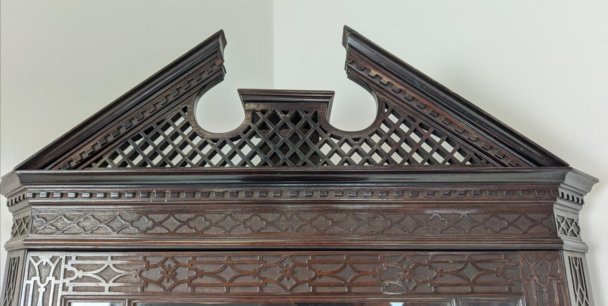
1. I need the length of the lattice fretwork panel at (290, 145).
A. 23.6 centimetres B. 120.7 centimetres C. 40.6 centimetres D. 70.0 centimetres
D
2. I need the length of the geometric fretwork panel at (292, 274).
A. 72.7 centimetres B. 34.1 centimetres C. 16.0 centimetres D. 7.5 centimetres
A
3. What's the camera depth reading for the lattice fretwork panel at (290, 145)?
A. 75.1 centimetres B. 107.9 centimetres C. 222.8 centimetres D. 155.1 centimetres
B
